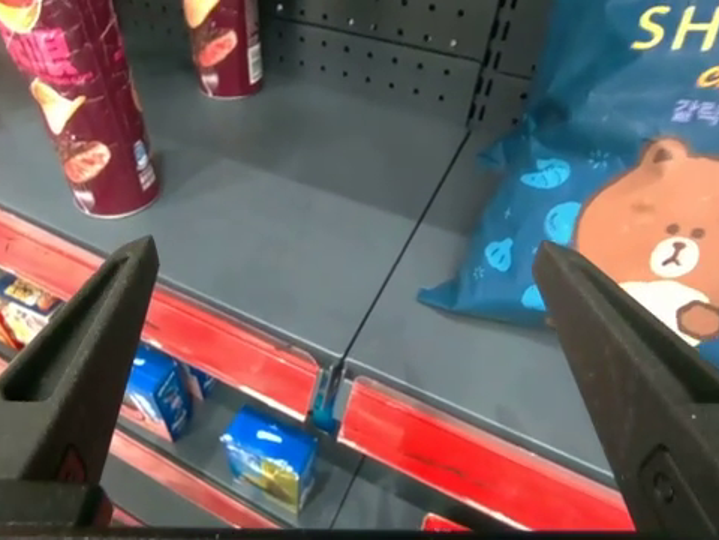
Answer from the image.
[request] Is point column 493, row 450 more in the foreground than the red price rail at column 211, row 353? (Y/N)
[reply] Y
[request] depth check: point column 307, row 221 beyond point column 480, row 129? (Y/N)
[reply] N
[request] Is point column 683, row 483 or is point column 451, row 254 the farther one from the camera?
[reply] Point column 451, row 254
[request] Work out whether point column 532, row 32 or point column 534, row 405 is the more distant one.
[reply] Point column 532, row 32
